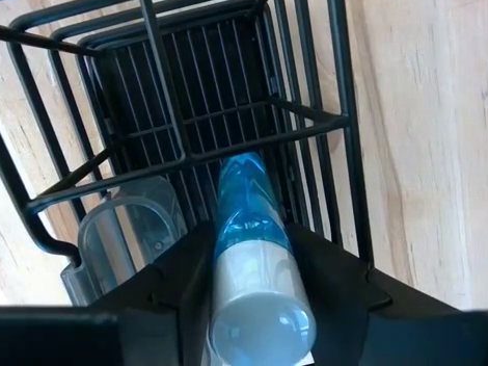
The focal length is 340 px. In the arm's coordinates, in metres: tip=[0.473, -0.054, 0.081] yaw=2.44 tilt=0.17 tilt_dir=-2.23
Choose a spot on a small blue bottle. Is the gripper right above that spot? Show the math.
Small blue bottle: at (262, 333)
Going straight down, the gripper lands at: (257, 240)
Offset right in the image: about -0.002 m
Offset up in the image: about -0.002 m
Image right, in the arm's axes = (cos(yaw), sin(yaw)) = (cos(2.44), sin(2.44)) = (-0.764, 0.645)
Image up, in the arm's axes = (-sin(yaw), cos(yaw)) = (-0.645, -0.764)
Move = offset right * image right + offset up * image up = -0.002 * (-0.764, 0.645) + (-0.002) * (-0.645, -0.764) = (0.003, 0.000) m
Goal = tip + move = (0.473, -0.054) + (0.003, 0.000) = (0.476, -0.054) m
Length of the move = sqrt(0.003^2 + 0.000^2) = 0.003 m
Lined up (within 0.02 m)? 0.003 < 0.02, so yes
